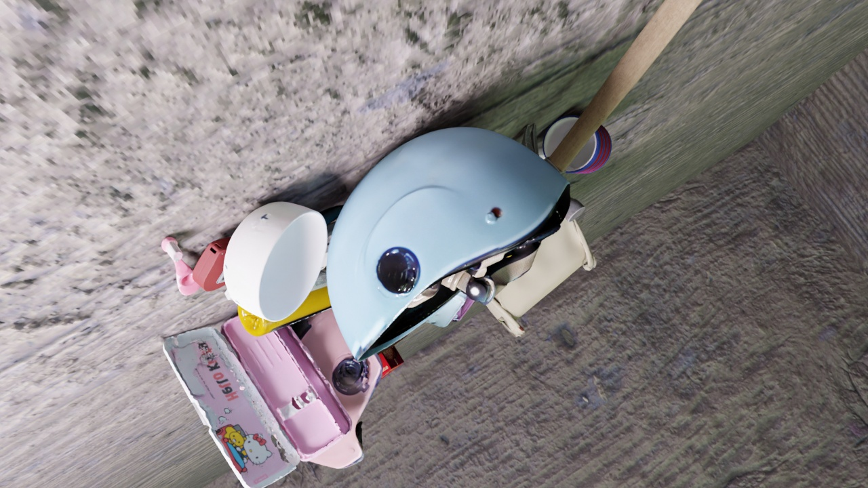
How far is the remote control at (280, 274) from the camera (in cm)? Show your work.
Opposite edges: (223, 267), (323, 267)
Real size parallel to the image plane ≈ 11.4 cm
Size in the image = 323 - 223 = 100 px
Focal length ≈ 620 px
Depth = focal length * real size / size in the image = 620 * 11.4 / 100 = 70.7 cm
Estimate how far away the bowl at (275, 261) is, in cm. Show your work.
Opposite edges: (275, 201), (275, 321)
Real size parallel to the image plane ≈ 10.6 cm
Size in the image = 321 - 201 = 120 px
Depth = focal length * real size / size in the image = 620 * 10.6 / 120 = 54.8 cm
